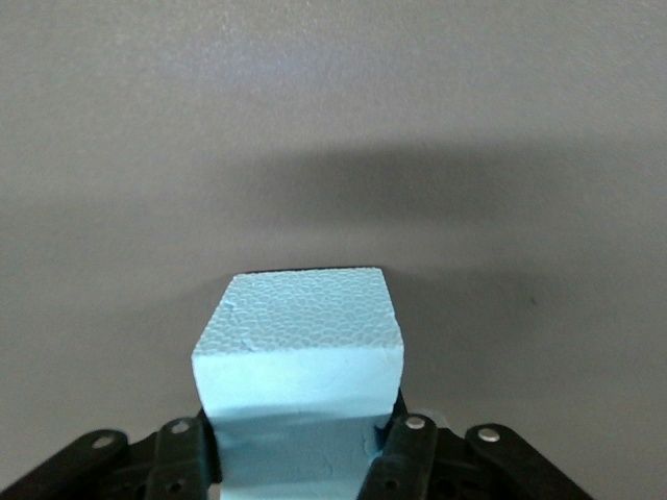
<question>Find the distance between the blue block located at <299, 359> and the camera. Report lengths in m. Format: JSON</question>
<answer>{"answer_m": 0.111}</answer>
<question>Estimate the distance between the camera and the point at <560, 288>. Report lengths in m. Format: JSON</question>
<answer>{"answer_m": 0.168}</answer>
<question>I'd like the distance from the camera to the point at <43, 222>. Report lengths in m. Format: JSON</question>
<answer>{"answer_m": 0.159}</answer>
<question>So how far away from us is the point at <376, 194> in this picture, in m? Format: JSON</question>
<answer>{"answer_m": 0.156}</answer>
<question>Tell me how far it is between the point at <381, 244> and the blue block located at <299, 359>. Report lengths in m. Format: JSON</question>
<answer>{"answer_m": 0.067}</answer>
